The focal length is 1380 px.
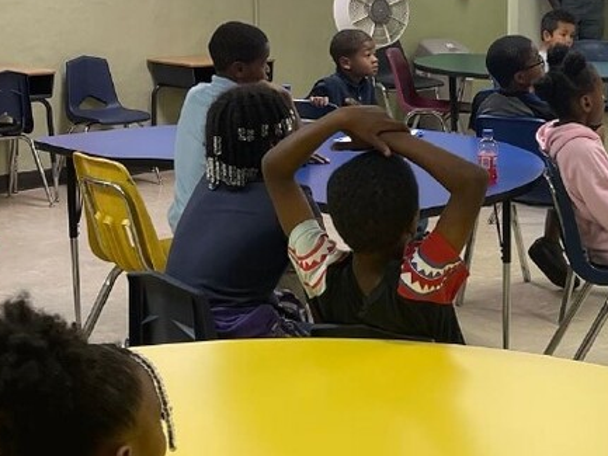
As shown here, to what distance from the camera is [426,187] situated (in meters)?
3.86

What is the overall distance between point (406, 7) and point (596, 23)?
9.71 ft

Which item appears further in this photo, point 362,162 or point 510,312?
point 510,312

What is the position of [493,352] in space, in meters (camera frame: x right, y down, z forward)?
(0.30, 0.20, 2.17)

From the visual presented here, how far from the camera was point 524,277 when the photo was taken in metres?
5.56

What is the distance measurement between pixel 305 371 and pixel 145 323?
3.71 ft

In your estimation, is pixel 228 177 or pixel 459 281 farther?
pixel 228 177

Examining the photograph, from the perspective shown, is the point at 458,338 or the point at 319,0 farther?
the point at 319,0

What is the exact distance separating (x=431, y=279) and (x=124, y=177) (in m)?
1.69

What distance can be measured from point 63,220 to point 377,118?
443cm

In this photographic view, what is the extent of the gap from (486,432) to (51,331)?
0.70 m

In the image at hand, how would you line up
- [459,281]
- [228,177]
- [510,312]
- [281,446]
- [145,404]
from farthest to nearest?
[510,312], [228,177], [459,281], [281,446], [145,404]

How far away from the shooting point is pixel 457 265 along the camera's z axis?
7.89 feet

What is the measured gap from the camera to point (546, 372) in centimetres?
208

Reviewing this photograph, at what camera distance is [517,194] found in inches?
154

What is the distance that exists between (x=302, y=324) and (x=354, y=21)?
5.35m

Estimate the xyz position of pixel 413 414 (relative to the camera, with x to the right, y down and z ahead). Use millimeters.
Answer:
(153, 261, 1917)

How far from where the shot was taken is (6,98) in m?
7.14

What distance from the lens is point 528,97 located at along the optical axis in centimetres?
551

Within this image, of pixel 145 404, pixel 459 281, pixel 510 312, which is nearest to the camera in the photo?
pixel 145 404

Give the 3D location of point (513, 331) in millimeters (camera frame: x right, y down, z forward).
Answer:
(735, 366, 4801)

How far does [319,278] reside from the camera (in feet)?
8.42

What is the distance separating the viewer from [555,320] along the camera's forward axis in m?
4.93
